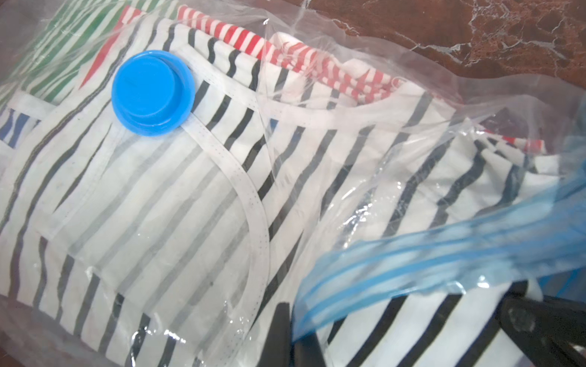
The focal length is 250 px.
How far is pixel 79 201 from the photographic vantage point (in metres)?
0.161

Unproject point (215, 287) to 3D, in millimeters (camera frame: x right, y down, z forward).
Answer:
(-50, 62, 162)

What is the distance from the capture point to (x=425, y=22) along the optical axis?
0.723 feet

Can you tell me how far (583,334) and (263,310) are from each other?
0.463 ft

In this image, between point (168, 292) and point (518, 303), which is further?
point (168, 292)

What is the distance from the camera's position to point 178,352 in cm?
15.8

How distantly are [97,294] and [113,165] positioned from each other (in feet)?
0.254

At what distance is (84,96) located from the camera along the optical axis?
0.564 ft

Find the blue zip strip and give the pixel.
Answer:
(437,246)

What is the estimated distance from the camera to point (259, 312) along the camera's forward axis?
0.158m

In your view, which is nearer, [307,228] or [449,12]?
[307,228]

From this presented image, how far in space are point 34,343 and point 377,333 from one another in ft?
0.694

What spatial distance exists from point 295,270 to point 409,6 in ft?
0.780

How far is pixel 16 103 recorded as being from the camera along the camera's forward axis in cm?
17.3

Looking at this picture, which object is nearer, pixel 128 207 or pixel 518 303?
pixel 518 303

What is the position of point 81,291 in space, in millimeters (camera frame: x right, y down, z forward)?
(-134, 64, 159)

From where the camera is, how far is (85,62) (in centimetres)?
18.1

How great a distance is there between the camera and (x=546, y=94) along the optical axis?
0.663 feet
